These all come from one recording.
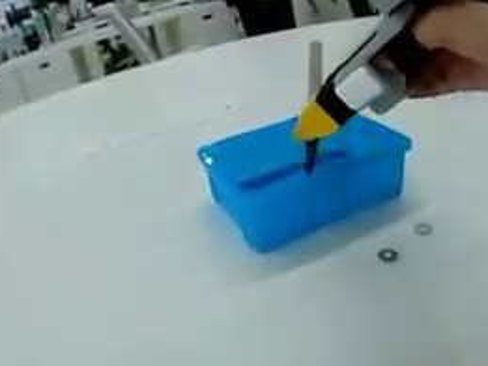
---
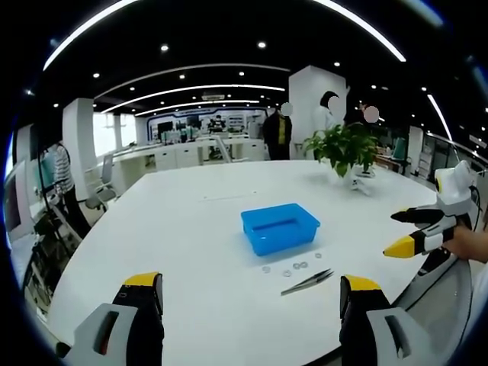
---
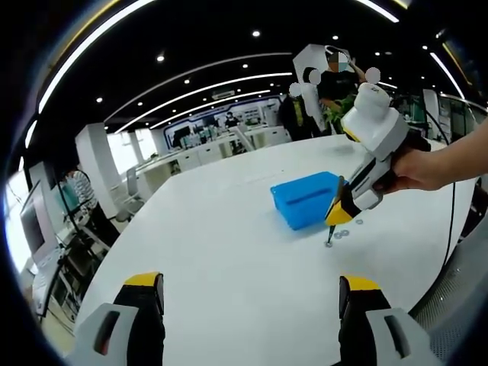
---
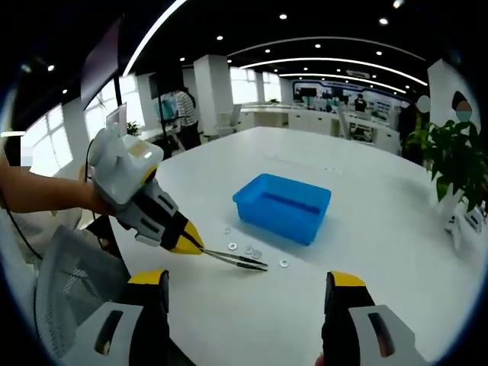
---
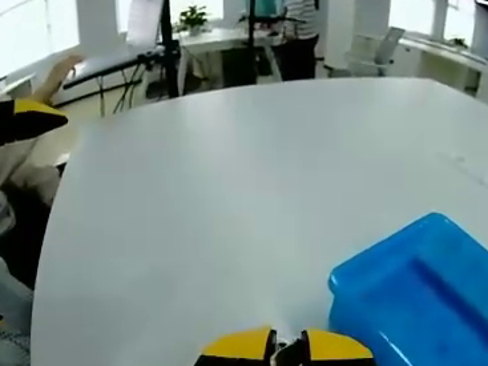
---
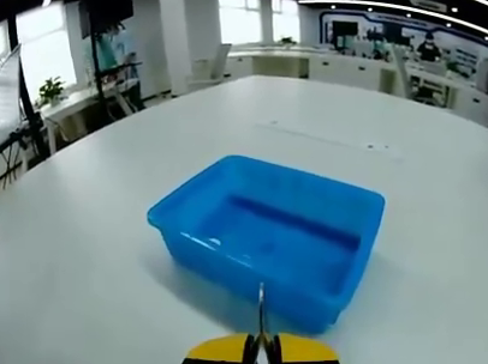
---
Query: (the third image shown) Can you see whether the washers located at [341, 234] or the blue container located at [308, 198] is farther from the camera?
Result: The blue container, by depth.
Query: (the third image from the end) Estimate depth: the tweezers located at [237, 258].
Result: 0.24 meters or so.
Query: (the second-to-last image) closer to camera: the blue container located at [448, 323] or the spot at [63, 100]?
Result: the blue container located at [448, 323]
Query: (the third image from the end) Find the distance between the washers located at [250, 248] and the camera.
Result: It's about 0.27 meters away.
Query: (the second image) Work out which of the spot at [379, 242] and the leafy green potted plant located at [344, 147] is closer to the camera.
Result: The spot at [379, 242] is closer.
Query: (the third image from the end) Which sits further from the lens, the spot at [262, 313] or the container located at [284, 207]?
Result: The container located at [284, 207] is further.
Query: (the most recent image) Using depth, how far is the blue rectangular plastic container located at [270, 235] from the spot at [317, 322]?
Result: Best guess: 0.11 meters.
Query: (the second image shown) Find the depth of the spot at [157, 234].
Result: Roughly 0.40 meters from the viewpoint.
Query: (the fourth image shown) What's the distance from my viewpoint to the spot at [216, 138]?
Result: Depth: 2.39 meters.
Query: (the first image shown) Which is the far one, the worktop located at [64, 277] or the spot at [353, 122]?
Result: That's the spot at [353, 122].
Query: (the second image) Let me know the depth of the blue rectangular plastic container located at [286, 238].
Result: About 0.34 meters from the camera.
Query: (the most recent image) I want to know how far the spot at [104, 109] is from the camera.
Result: Close to 1.69 meters.
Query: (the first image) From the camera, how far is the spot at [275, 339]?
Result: The camera is 0.24 meters from the spot at [275, 339].
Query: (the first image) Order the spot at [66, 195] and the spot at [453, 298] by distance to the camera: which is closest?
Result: The spot at [453, 298], it seems.
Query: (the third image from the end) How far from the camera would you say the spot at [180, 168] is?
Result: Roughly 0.60 meters.
